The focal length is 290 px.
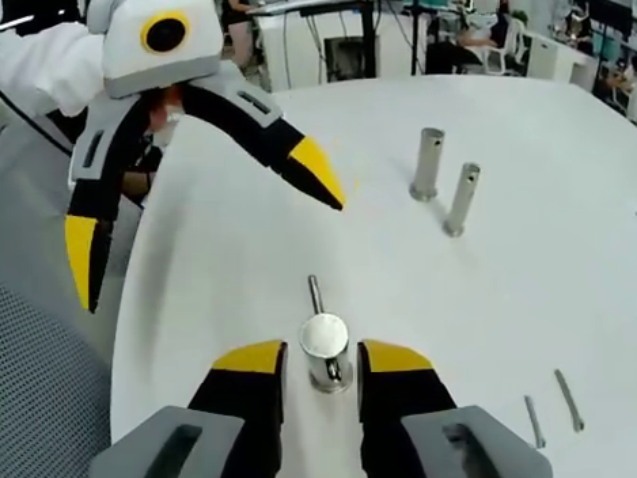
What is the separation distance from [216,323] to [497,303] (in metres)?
0.194

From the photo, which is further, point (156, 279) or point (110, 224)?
point (156, 279)

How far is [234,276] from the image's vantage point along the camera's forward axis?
0.210 meters

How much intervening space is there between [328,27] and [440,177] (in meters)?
1.854

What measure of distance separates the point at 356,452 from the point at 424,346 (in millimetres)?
75

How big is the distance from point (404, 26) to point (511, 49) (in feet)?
5.665

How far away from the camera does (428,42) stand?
176.9cm

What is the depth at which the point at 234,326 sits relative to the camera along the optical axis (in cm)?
18.1

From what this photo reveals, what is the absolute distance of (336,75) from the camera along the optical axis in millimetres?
2143

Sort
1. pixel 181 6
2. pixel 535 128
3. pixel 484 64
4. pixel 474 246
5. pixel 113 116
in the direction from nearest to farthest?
pixel 181 6, pixel 113 116, pixel 474 246, pixel 535 128, pixel 484 64

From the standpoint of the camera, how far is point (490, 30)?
5.111 feet

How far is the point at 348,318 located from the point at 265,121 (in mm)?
135

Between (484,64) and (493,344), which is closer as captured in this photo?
(493,344)

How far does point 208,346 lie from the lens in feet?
0.561

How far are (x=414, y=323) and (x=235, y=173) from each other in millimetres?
237

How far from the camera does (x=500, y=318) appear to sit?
0.165 meters

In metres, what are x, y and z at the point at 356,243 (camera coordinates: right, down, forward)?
(0.029, 0.004, 0.223)

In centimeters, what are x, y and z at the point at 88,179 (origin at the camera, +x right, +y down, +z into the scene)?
(-12.0, -2.9, 11.5)

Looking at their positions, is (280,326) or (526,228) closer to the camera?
(280,326)

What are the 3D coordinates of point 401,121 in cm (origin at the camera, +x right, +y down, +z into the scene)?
(11.4, -15.8, 36.0)

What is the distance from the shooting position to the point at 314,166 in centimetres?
17.1

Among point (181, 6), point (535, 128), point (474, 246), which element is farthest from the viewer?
point (535, 128)

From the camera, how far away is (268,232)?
23.8cm
